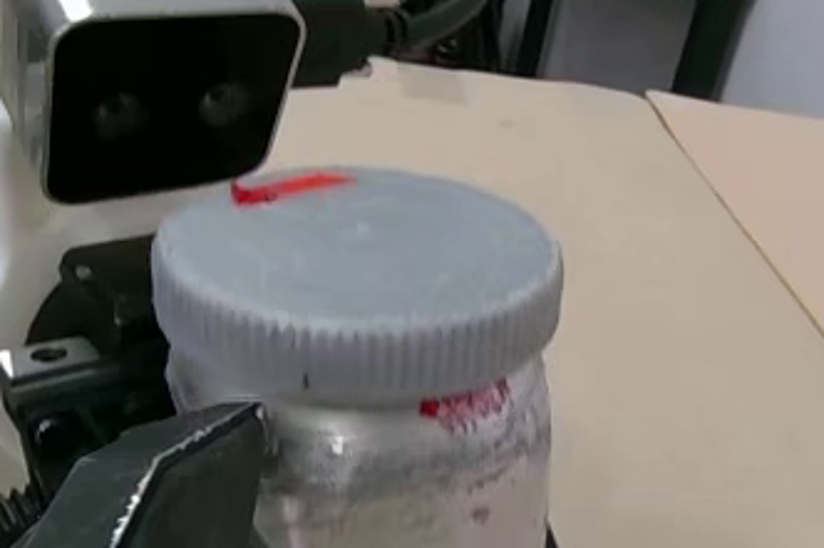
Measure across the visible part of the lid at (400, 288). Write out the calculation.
Physical size: about 5.1 cm
Opposite edges: (155, 288), (562, 288)
Apparent size = 562 - 155 = 407 px
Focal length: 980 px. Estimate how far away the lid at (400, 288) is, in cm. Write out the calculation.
Depth = focal length * physical size / apparent size = 980 * 5.1 / 407 = 12.3 cm
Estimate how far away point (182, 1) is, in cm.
14.2
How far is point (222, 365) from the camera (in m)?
0.116
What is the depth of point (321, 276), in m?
0.121
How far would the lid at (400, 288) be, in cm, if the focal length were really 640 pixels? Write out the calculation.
Depth = focal length * physical size / apparent size = 640 * 5.1 / 407 = 8.0 cm
